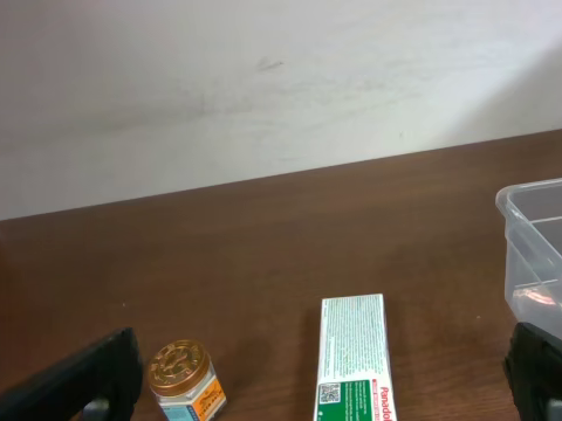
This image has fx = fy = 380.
Could you work out how far sideways the hand must move to line up with the green-and-white box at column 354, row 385? A rough figure will do.

Roughly 0.02m right.

Could you work out how far sideways the hand must move to line up with the small gold-lidded jar? A rough figure will do.

Roughly 0.09m left.

So how far away from us is the green-and-white box in this picture? A rough figure will do.

I'd estimate 0.24m.

